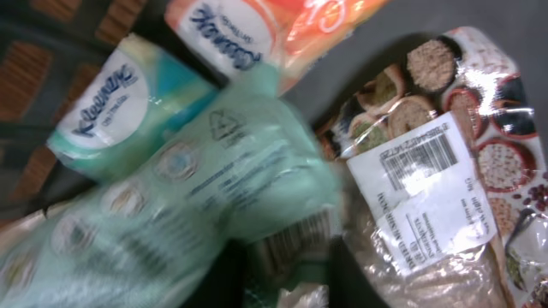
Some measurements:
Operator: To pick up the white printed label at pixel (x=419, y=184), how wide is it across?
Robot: 3.9 cm.
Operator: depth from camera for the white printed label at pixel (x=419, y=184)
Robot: 9.8 cm.
